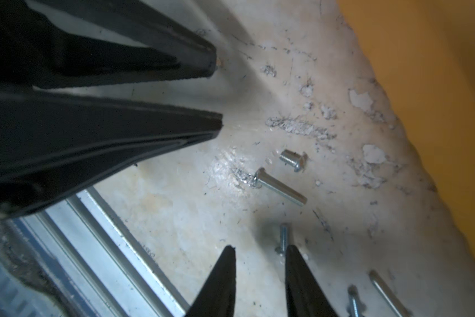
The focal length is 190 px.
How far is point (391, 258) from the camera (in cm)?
10.6
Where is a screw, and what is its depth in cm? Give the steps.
Position in the image: (262, 178)
Edge pixels: (255, 172), (302, 205)
Size in the image = sqrt((302 - 255)**2 + (205 - 172)**2) = 57 px
Physical size ~ 3.2 cm
Distance = focal length * physical size / size in the image = 190 * 3.2 / 57 = 10.7 cm
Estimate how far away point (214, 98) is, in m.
0.113
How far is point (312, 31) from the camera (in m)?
0.101
